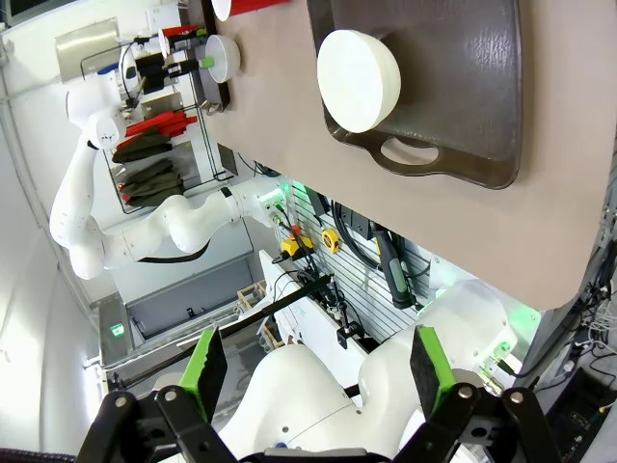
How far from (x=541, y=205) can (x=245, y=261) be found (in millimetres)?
4832

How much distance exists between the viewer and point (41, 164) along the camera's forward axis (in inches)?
113.98

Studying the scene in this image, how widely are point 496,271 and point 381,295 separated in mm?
542

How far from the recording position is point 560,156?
0.749ft

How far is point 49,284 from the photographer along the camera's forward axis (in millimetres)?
3088

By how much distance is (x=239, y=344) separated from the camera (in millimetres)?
3602

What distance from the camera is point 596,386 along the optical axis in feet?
3.187

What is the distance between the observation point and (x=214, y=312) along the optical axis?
492.5cm

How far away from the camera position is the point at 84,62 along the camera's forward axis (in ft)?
8.765

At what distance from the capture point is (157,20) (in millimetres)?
2868

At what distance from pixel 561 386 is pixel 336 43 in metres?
1.503

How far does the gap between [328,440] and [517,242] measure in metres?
0.317

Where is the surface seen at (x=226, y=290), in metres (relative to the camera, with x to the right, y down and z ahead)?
(-1.270, 0.748, 4.962)

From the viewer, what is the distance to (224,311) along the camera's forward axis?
15.999ft

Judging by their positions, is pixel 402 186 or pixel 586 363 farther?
pixel 586 363

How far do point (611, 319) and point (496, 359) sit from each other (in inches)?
33.95

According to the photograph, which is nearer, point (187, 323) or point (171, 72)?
point (171, 72)

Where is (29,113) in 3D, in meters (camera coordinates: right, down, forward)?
(-2.926, -1.300, 2.577)

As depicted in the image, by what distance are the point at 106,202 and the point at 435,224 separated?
4.232 meters

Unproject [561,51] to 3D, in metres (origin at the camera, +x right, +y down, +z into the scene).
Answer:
(0.186, -0.141, 0.187)

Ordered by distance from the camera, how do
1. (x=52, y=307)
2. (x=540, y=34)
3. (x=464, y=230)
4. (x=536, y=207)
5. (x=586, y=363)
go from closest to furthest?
(x=540, y=34) < (x=536, y=207) < (x=464, y=230) < (x=586, y=363) < (x=52, y=307)

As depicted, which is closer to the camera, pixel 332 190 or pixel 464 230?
pixel 464 230

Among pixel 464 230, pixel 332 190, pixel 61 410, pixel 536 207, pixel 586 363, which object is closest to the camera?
pixel 536 207
